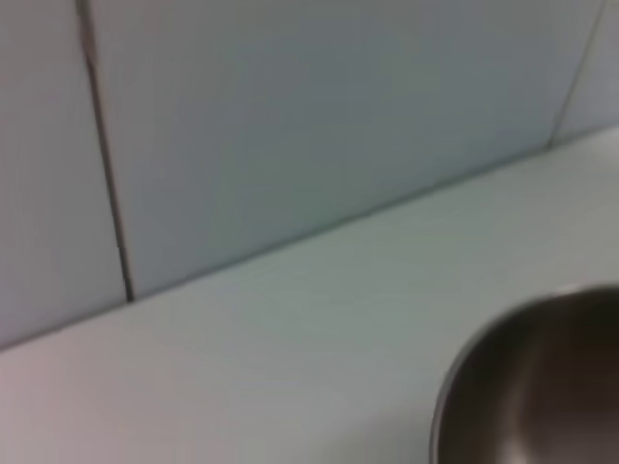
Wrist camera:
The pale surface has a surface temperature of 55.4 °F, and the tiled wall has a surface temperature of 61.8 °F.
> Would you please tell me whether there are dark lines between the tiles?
Yes, there are.
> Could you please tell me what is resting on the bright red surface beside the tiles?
The surface is actually whitish, not bright red; a dark, rounded object is there.
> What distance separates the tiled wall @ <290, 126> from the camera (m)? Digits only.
0.352
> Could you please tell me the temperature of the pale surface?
The pale surface has a temperature of 55.4 °F.
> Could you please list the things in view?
There is a grey tiled wall, a pale flat surface, and part of a dark, rounded, hollow-looking object with a light rim.
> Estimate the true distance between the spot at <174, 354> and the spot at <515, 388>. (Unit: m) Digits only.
0.181
